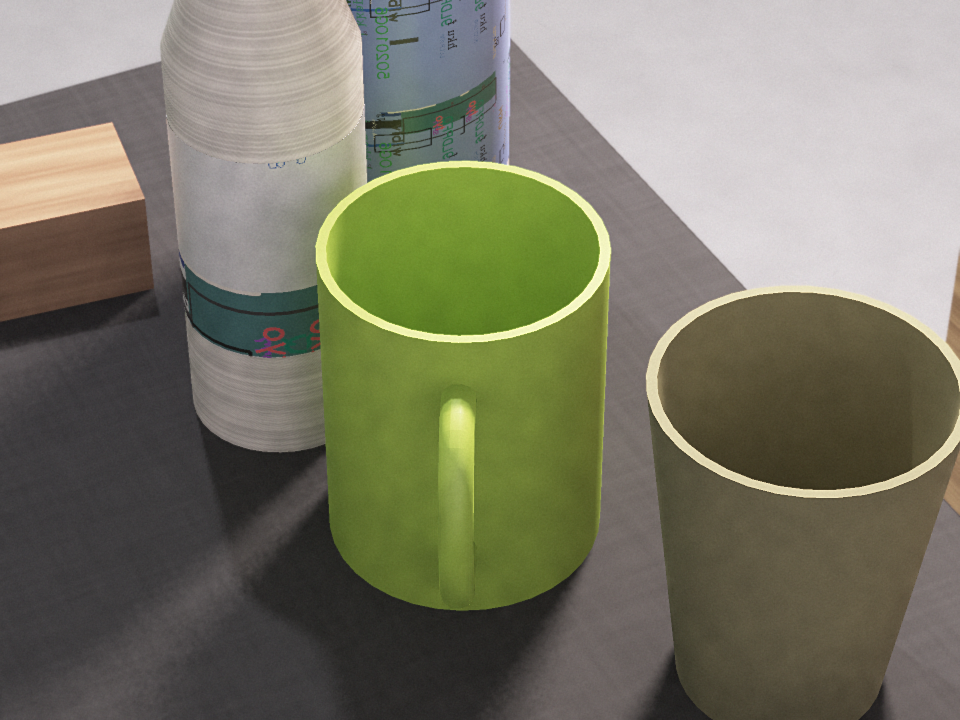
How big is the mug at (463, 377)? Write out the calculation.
True span ~ 13.7 cm
Edge pixels: (463, 161), (463, 609)
Apparent span = 609 - 161 = 448 px
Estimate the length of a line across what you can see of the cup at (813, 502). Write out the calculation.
True span ~ 7.6 cm
Edge pixels: (658, 502), (941, 502)
Apparent span = 941 - 658 = 283 px
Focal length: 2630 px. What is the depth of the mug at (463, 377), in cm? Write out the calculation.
Depth = focal length * true span / apparent span = 2630 * 13.7 / 448 = 80.4 cm
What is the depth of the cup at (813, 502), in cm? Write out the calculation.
Depth = focal length * true span / apparent span = 2630 * 7.6 / 283 = 70.6 cm
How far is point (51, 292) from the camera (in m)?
0.899
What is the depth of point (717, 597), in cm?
71.9
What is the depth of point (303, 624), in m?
0.790
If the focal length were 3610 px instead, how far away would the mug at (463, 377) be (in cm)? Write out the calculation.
Depth = focal length * true span / apparent span = 3610 * 13.7 / 448 = 110.4 cm
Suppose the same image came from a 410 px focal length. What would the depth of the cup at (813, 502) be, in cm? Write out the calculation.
Depth = focal length * true span / apparent span = 410 * 7.6 / 283 = 11.0 cm
